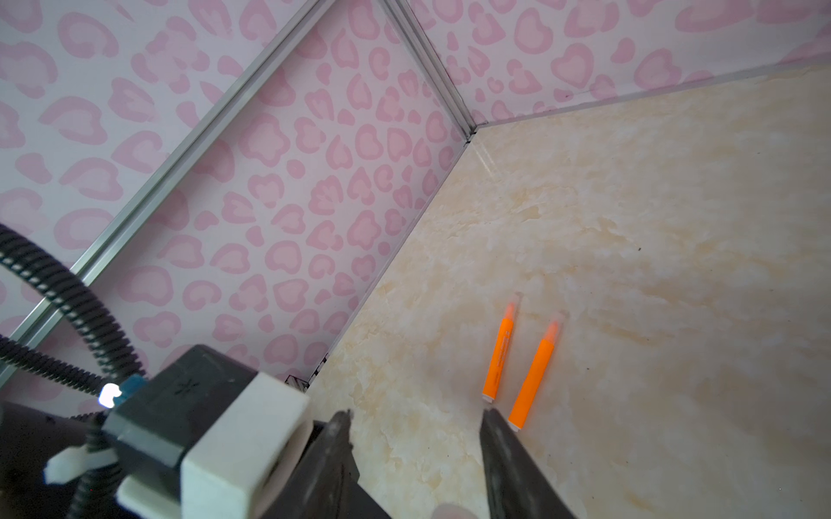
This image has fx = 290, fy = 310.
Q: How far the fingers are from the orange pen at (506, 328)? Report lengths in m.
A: Estimated at 0.31 m.
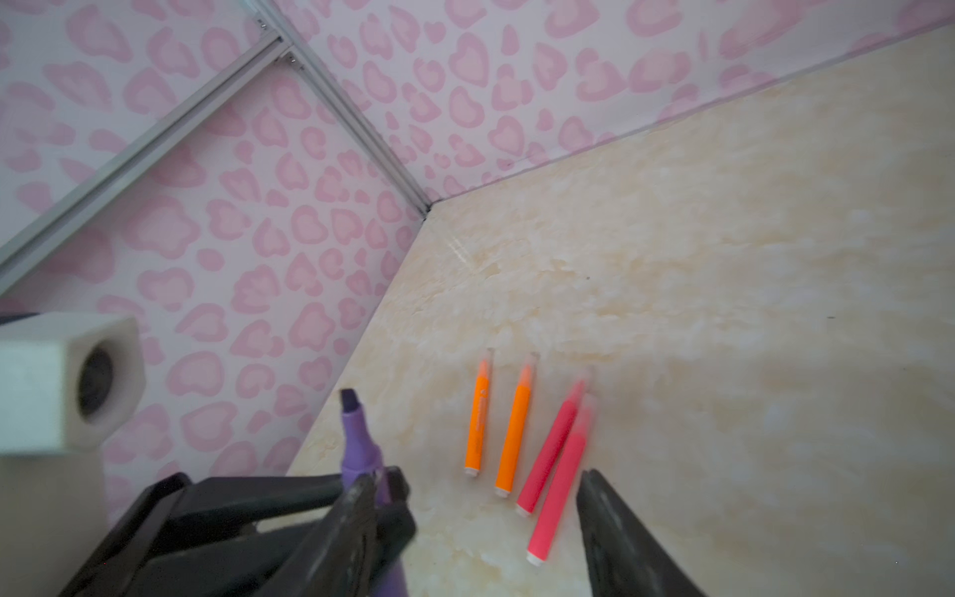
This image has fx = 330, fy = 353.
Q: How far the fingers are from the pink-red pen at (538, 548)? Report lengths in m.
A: Estimated at 0.22 m.
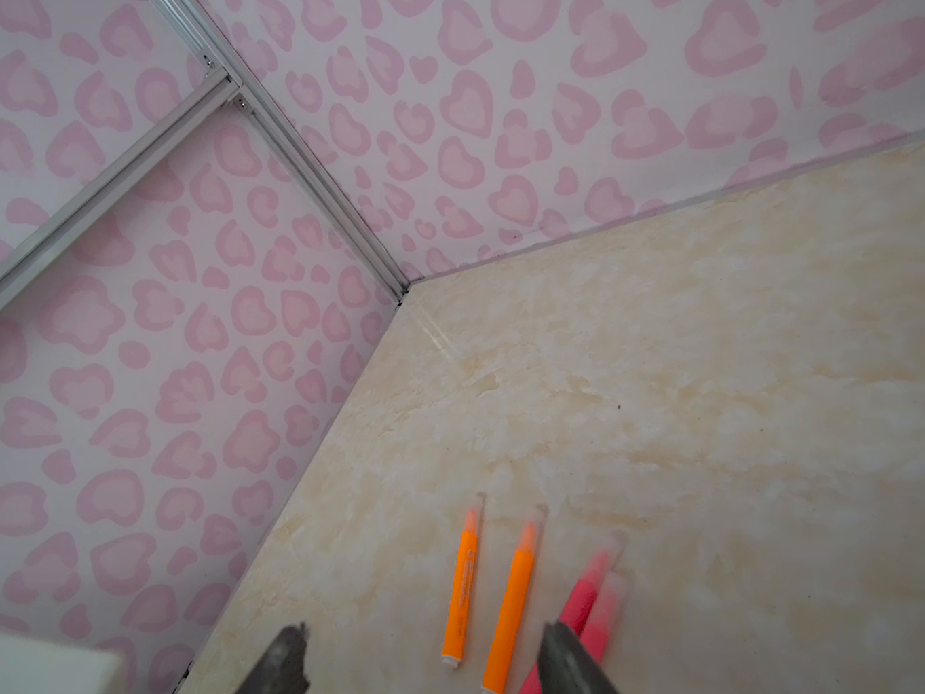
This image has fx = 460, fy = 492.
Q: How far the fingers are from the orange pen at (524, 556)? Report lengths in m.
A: Estimated at 0.28 m.
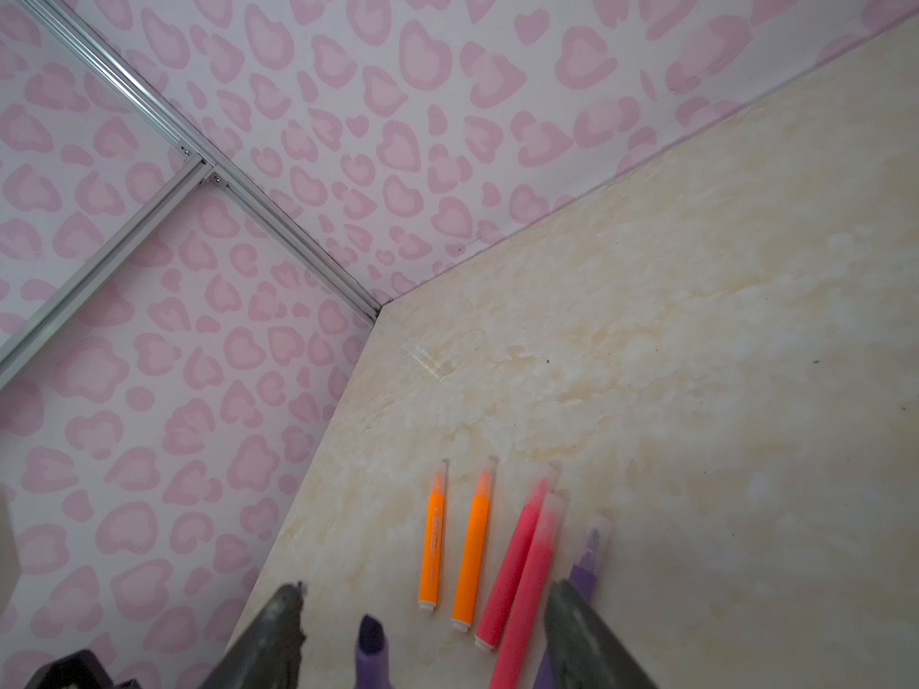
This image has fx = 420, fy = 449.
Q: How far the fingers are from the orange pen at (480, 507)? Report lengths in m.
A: Estimated at 0.28 m.
